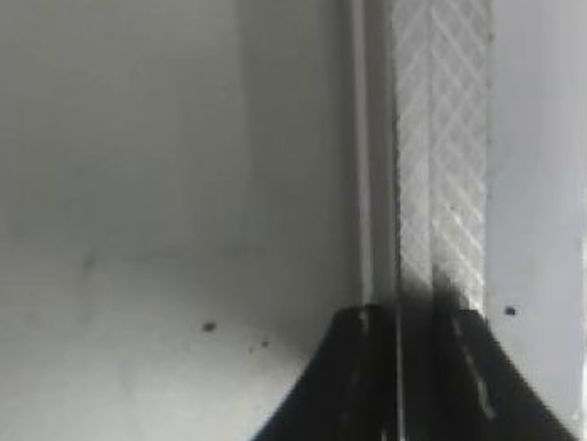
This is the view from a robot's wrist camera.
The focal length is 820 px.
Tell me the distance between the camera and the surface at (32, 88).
10.0 centimeters.

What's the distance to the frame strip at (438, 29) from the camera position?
10.1 centimeters.

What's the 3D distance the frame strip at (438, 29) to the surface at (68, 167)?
4.9 centimeters.

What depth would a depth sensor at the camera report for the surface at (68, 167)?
10.4 centimeters.

